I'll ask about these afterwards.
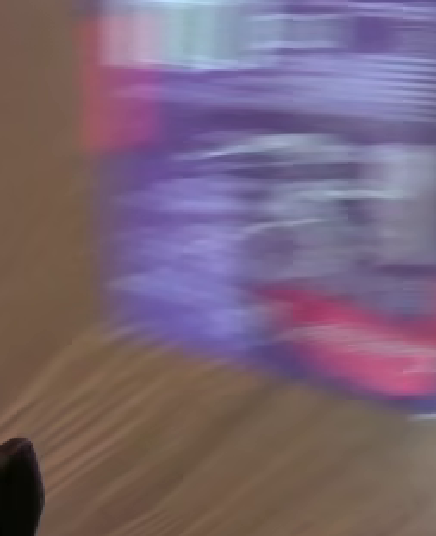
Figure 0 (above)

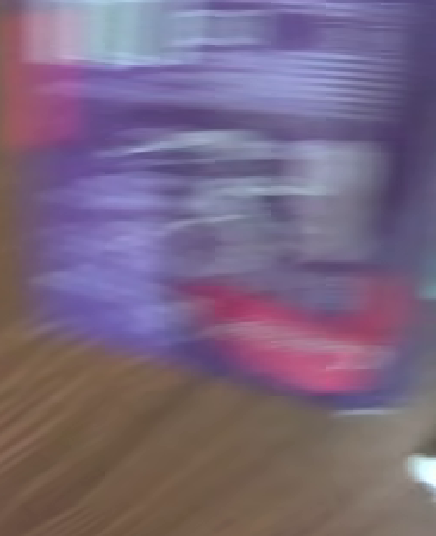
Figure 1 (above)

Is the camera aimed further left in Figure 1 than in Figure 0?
no
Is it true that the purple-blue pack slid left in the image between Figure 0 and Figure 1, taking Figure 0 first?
yes
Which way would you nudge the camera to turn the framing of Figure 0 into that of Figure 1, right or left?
right
